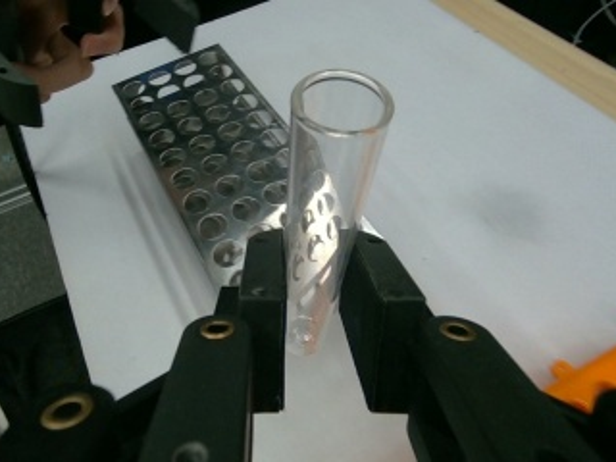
### Quick one: depth of pixel (524, 139)?
15.8 in.

### If I'm looking through this camera, how far away is pixel (320, 301)?
3.9 in.

### Need depth of pixel (437, 137) from the camera.
15.9 in.

### which one is more distant pixel (72, 432) or pixel (133, 162)
Pixel (133, 162).

### Give the depth of pixel (91, 176) relative to the camera.
15.0 in.

### Is it more than 20 in from the camera to pixel (453, 231)? Answer yes or no.
No.

### Pixel (453, 231) to pixel (72, 432), how far?
13.0 in.

